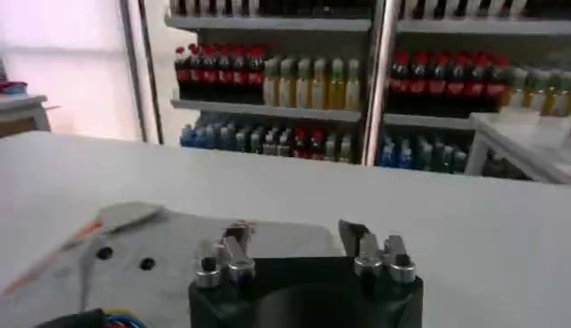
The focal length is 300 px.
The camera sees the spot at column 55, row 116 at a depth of two hundred forty-two centimetres.
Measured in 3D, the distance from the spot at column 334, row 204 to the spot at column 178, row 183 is twenty-six centimetres.
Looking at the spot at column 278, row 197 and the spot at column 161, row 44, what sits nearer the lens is the spot at column 278, row 197.
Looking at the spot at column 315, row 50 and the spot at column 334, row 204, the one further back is the spot at column 315, row 50.
